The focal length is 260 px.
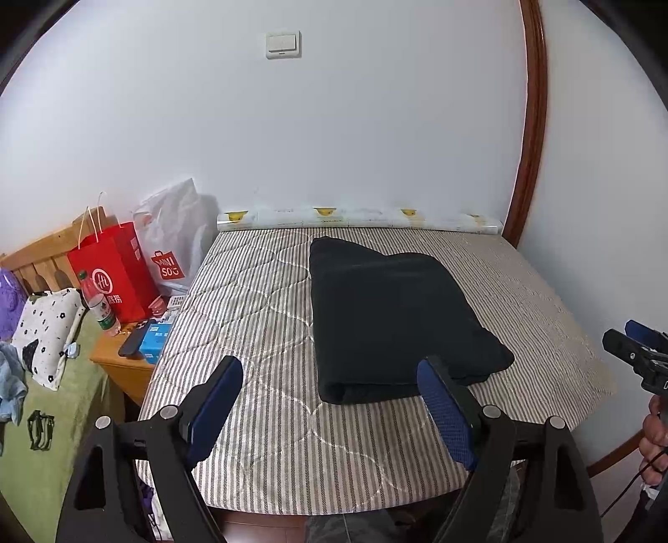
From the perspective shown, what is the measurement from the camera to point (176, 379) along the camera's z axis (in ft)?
1.034

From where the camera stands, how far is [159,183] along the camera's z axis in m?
0.605

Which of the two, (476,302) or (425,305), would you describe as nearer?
(425,305)

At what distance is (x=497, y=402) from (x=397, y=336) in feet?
0.628

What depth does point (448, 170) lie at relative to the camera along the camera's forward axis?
0.669 metres

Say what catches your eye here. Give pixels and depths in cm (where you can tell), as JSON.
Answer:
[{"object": "black garment", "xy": [388, 318], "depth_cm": 33.0}, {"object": "rolled printed sheet", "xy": [359, 219], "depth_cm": 68.4}, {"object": "white shopping bag", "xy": [175, 238], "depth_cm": 58.8}, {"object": "red paper bag", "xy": [113, 272], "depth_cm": 51.3}, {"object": "phone", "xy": [134, 341], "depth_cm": 52.1}, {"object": "bottle", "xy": [98, 305]}]

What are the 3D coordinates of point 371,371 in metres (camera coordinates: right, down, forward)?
(0.044, 0.089, 0.265)

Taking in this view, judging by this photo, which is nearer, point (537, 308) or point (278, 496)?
point (278, 496)

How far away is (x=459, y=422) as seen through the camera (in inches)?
2.66

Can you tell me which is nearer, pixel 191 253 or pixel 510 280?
pixel 510 280

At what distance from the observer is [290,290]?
48.4 cm

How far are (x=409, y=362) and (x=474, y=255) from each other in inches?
18.77

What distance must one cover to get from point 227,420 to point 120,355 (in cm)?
46.9

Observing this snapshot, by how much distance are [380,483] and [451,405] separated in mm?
229

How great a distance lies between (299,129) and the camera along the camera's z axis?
579mm

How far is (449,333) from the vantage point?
31.4cm

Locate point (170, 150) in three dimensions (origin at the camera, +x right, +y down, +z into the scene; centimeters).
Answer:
(-46.0, -39.9, 55.2)

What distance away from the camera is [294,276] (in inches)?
20.30
